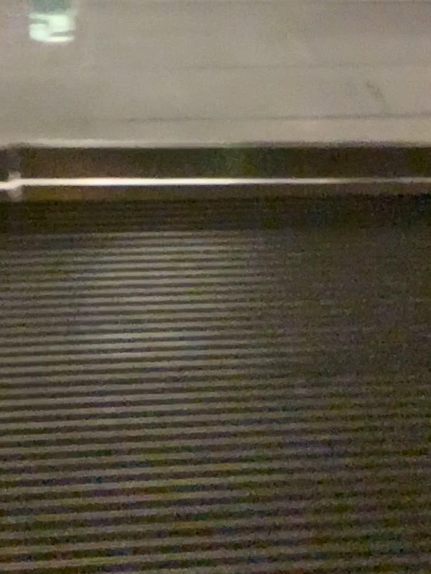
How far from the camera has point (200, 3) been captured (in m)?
3.79

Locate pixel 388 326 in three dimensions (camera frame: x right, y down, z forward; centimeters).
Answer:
(37, 8, 228)

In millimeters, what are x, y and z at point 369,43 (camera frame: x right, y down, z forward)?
(516, -817, 3535)

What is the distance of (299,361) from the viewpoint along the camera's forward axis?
2169mm

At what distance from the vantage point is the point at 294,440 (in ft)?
6.51

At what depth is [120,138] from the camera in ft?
9.34

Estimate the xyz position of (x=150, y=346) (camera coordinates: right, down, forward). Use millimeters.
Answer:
(-132, 120, 2180)

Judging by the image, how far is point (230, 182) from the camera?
2706 mm

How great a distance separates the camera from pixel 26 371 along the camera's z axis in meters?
2.10

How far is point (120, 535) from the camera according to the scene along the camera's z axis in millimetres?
1777

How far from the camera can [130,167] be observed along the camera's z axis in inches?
107

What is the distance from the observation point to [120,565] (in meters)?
1.73
